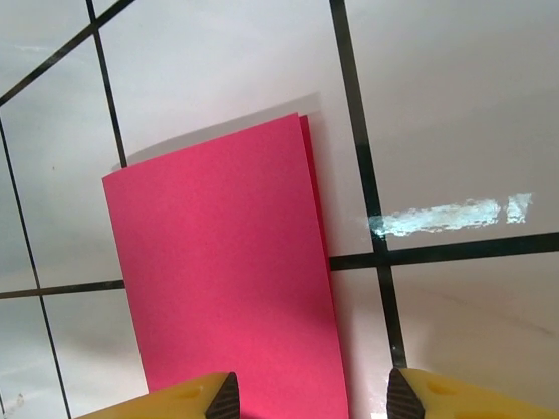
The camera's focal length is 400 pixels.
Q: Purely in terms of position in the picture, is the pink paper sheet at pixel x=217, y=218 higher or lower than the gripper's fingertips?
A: In the picture, the pink paper sheet at pixel x=217, y=218 appears higher than the gripper's fingertips.
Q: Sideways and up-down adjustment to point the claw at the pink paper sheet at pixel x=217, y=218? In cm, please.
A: Translate 3.0 centimeters left and 2.3 centimeters up.
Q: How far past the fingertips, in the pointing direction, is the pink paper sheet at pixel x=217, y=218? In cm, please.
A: Approx. 5.0 centimeters.
